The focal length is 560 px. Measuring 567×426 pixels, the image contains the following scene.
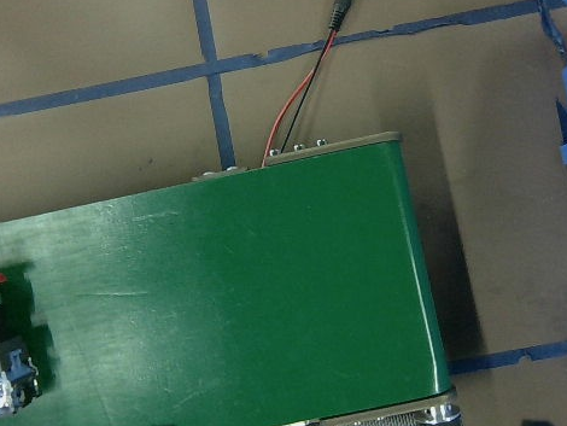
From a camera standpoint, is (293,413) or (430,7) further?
(430,7)

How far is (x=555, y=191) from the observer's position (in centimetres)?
38.3

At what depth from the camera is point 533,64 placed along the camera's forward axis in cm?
38.8

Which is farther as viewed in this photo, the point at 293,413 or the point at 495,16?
the point at 495,16

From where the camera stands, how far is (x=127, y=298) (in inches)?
13.08

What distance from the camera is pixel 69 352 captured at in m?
0.334

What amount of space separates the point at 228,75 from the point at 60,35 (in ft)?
0.411

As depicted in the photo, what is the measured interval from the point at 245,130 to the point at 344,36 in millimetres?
96

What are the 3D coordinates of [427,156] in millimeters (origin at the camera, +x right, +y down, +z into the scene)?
(101, -40, 390)

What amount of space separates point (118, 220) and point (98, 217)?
0.012 meters

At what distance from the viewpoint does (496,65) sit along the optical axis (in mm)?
390

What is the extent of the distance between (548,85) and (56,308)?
13.94 inches

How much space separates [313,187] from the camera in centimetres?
32.6

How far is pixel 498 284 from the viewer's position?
38.3cm

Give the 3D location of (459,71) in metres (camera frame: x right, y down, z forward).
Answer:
(0.123, -0.099, 0.392)

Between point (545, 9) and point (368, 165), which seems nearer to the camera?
point (368, 165)

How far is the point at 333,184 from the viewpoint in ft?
1.066

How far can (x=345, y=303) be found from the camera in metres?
0.322

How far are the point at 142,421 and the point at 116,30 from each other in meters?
0.269

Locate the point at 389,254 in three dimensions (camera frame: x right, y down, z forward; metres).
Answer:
(0.061, 0.024, 0.321)

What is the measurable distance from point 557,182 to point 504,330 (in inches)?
4.27
